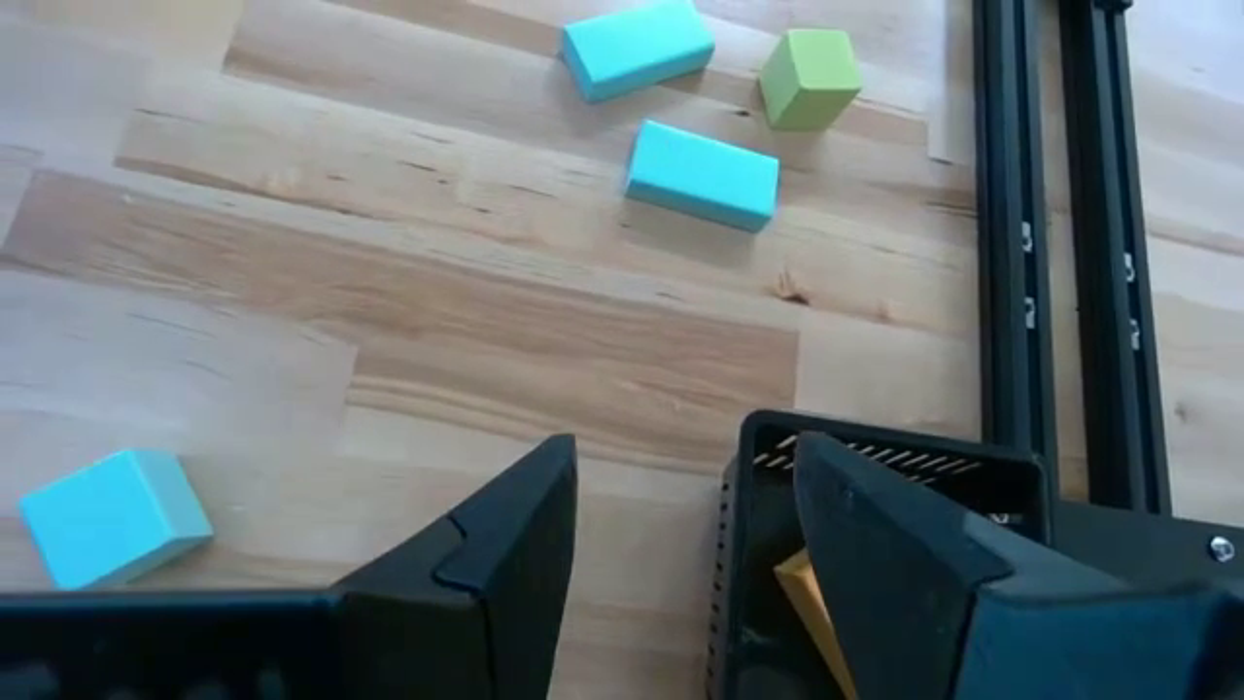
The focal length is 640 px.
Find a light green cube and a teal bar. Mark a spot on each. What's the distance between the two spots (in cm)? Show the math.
Light green cube: at (809, 76), depth ≈ 26.6 cm
Teal bar: at (696, 175), depth ≈ 26.1 cm
Difference in the image plane ≈ 6.5 cm
Depth difference = 26.6 - 26.1 = 0.5 cm
Straight-line distance = sqrt(difference in the image plane^2 + depth difference^2) = sqrt(6.5^2 + 0.5^2) = 6.5 cm
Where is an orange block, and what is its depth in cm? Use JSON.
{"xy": [788, 572], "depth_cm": 22.7}
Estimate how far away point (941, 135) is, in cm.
31.6
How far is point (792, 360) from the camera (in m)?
0.27
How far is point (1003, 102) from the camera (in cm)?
30.7
